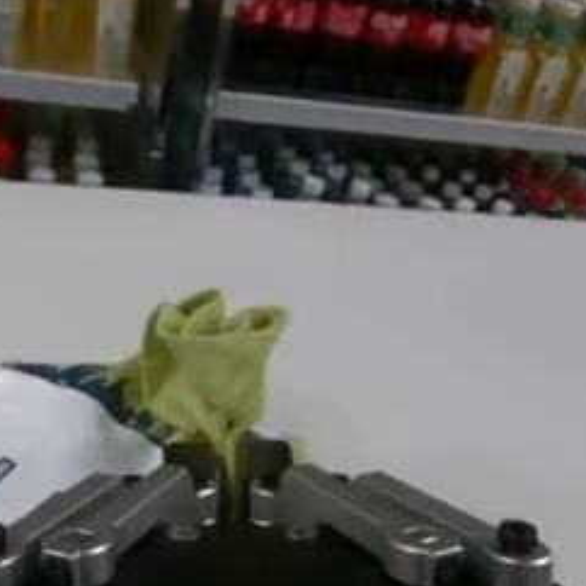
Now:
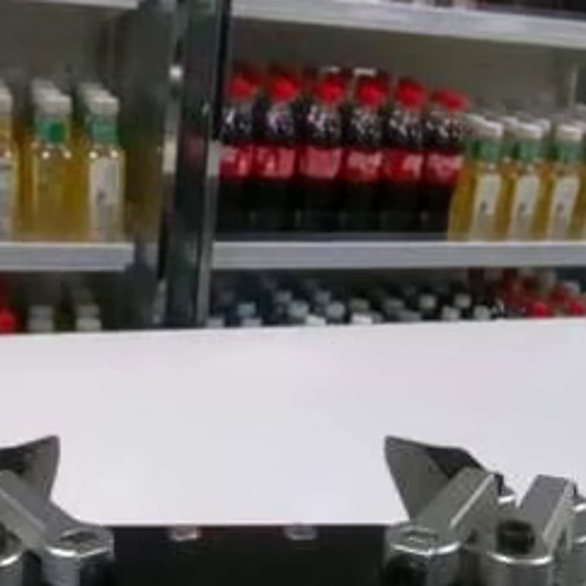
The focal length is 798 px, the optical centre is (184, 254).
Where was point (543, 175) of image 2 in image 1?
[572, 57]
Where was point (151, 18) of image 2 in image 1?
out of view
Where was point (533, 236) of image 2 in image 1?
[551, 120]
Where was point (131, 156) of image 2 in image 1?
out of view
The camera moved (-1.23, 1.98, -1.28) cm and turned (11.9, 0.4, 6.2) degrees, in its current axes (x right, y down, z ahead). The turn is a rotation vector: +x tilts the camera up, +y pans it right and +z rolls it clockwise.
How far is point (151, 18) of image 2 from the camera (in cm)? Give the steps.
Same point in image 1: out of view, so can't triangulate
Estimated depth: about 104.2 cm
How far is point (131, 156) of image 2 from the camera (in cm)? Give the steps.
Same point in image 1: out of view, so can't triangulate
Estimated depth: about 111.3 cm
